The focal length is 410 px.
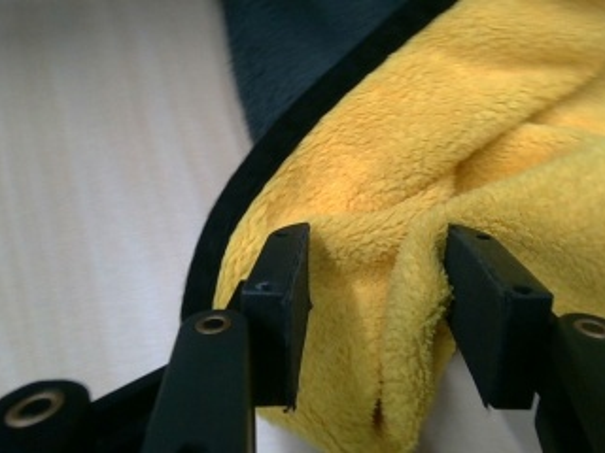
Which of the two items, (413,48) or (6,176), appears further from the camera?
(6,176)

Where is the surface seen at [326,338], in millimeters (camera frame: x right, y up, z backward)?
(6, -26, -94)

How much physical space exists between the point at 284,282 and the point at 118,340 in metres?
0.086

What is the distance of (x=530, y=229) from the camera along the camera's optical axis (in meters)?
0.088

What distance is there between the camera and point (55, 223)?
157 millimetres

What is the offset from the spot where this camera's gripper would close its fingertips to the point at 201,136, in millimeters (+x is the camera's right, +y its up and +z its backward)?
(-58, 42, -55)

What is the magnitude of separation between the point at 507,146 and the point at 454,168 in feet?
0.053

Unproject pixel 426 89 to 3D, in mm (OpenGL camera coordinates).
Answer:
(33, 37, -107)

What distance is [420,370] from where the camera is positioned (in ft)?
0.275

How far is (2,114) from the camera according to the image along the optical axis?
18.8cm

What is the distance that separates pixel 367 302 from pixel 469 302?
26 mm

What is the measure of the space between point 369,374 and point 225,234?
4.8 cm

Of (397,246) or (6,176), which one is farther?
(6,176)

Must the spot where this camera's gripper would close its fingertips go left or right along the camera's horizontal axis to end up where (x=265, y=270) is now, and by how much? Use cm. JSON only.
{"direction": "left", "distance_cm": 2.5}

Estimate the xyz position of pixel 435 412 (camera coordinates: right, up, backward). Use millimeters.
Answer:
(36, -51, -109)

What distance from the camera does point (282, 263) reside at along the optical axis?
0.078 meters

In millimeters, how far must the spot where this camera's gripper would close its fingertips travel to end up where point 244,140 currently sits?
76

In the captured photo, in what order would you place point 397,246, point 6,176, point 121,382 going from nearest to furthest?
1. point 397,246
2. point 121,382
3. point 6,176

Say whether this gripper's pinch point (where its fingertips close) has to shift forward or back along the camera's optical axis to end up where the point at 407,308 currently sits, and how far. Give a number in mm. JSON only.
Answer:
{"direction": "back", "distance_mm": 26}

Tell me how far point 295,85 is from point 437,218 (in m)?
0.079

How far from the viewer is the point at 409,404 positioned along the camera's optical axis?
82mm

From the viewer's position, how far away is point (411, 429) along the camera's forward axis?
8.3cm

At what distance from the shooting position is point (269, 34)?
0.179 m

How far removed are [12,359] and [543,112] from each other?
0.180m

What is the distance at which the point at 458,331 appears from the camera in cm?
8.2

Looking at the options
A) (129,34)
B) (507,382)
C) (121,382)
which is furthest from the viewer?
(129,34)

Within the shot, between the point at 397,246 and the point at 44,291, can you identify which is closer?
the point at 397,246
